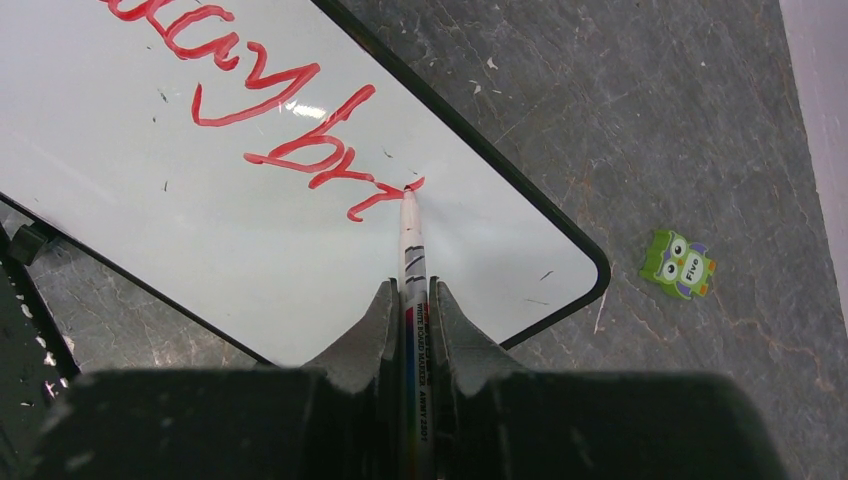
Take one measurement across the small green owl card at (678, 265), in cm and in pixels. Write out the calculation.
True span ≈ 5.0 cm
Edge pixels: (668, 293), (688, 243)
Span in pixels = sqrt((688 - 668)^2 + (293 - 243)^2) = 54 px
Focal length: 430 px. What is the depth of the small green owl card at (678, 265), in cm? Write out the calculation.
Depth = focal length * true span / span in pixels = 430 * 5.0 / 54 = 39.8 cm
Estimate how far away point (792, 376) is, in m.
0.488
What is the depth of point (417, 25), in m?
0.330
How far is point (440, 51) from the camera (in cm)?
33.7
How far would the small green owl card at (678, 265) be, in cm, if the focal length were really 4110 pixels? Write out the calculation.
Depth = focal length * true span / span in pixels = 4110 * 5.0 / 54 = 380.6 cm
